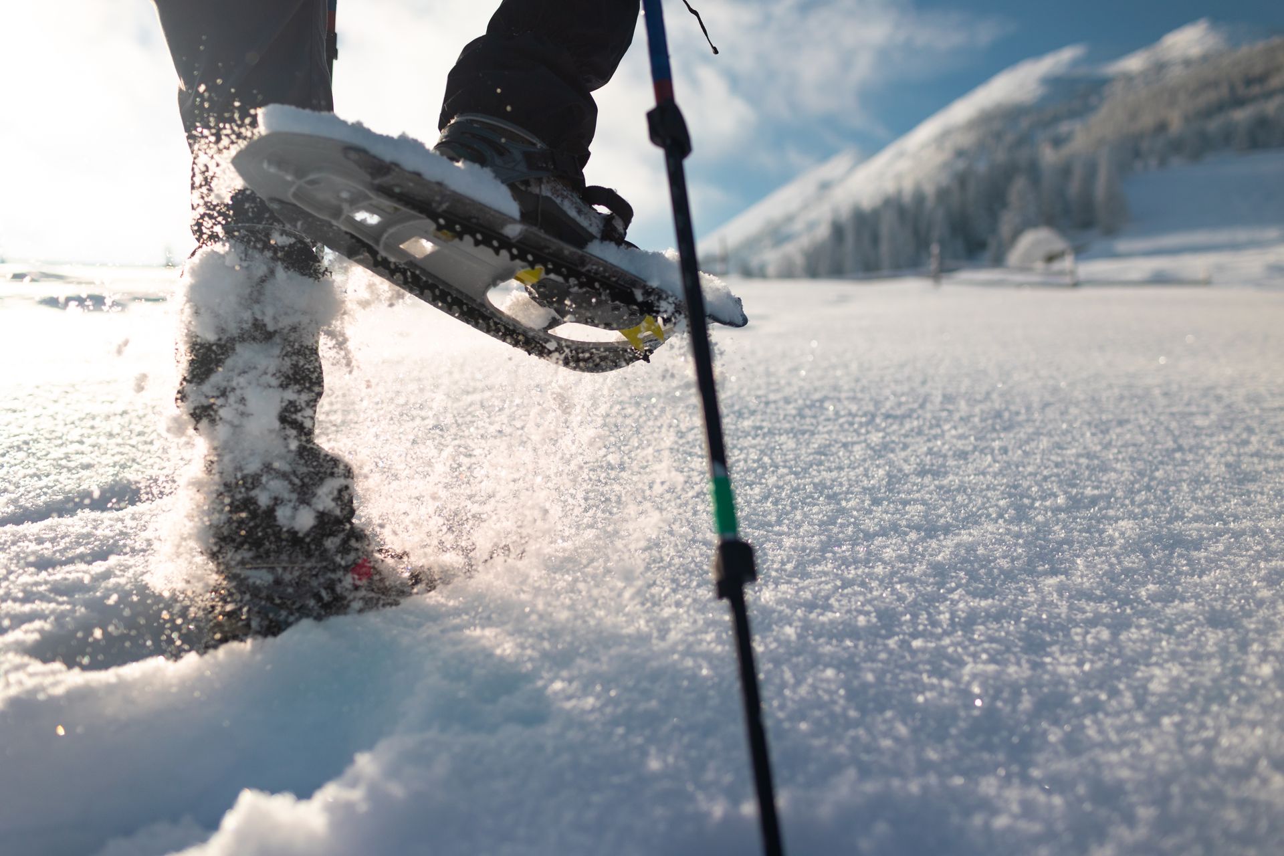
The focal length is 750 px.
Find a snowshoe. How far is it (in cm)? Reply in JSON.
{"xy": [467, 237], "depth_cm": 78.6}
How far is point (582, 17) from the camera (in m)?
0.89
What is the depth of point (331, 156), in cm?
68.7
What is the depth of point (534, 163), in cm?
83.6
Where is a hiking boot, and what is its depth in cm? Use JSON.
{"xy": [303, 593], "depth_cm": 73.4}
